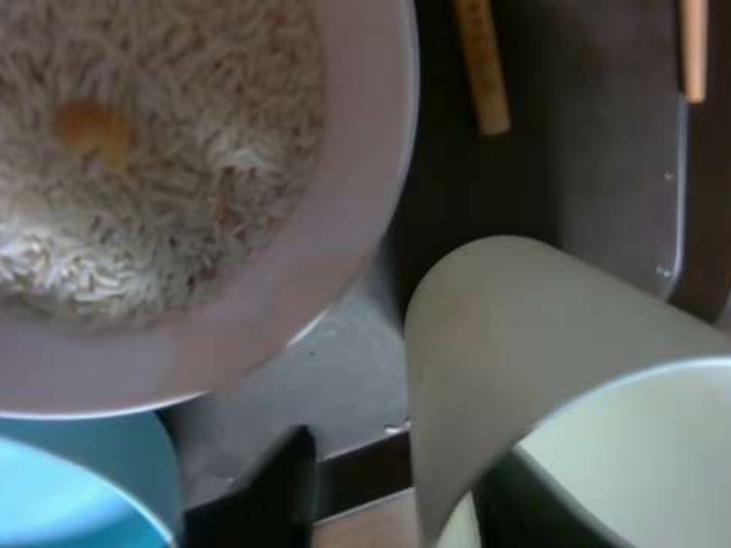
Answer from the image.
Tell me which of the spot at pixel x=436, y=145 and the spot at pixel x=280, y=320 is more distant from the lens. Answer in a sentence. Between the spot at pixel x=280, y=320 and the spot at pixel x=436, y=145, the one that lies farther from the camera is the spot at pixel x=436, y=145.
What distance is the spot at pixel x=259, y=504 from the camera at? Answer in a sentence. From the lens, the spot at pixel x=259, y=504 is about 6.7 centimetres away.
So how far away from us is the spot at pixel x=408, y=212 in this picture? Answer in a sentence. The distance from the camera to the spot at pixel x=408, y=212 is 14.1 centimetres.
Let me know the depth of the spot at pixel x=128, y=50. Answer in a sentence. Relative to the camera, the spot at pixel x=128, y=50 sits at a depth of 10.1 centimetres.
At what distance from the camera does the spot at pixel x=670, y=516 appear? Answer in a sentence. From the lens, the spot at pixel x=670, y=516 is about 11.5 centimetres away.
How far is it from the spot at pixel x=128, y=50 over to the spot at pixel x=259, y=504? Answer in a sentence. The segment joining the spot at pixel x=128, y=50 and the spot at pixel x=259, y=504 has a length of 9.0 centimetres.
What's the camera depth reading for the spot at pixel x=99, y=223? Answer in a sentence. From the lens, the spot at pixel x=99, y=223 is about 10.8 centimetres away.
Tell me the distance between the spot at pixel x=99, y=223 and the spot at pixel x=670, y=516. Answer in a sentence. Going straight from the spot at pixel x=99, y=223 to the spot at pixel x=670, y=516 covers 14.8 centimetres.
